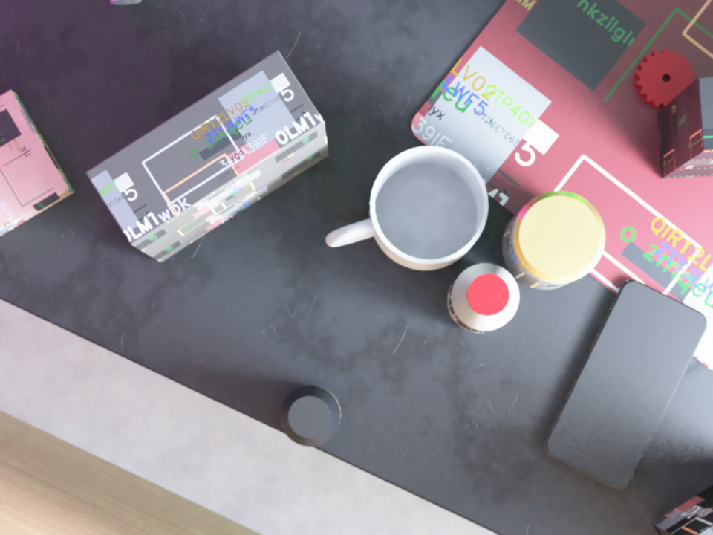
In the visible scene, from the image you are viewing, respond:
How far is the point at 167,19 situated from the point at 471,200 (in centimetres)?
27.5

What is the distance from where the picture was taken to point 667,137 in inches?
62.48

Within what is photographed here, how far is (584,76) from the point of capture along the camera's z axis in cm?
163.5

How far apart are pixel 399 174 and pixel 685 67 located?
23.4cm

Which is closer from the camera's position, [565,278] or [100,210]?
[565,278]

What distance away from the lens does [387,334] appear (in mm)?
1627

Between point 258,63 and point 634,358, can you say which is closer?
point 258,63

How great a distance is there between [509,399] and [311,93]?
0.281 metres

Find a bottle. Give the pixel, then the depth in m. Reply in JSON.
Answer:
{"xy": [483, 298], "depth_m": 1.509}

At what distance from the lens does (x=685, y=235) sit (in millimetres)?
1629

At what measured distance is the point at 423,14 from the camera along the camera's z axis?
164.0cm

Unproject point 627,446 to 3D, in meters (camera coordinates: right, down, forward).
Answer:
(0.207, 0.136, 1.612)

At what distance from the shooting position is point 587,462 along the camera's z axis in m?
1.612

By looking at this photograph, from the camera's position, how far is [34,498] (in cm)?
170.2

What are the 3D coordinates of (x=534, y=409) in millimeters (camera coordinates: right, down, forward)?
(137, 109, 1624)

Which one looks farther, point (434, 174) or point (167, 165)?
point (434, 174)

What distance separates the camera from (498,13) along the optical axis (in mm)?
1638

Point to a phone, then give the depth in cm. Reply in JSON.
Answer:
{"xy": [625, 384], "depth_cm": 161.5}

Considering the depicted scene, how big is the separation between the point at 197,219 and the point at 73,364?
2.785 ft
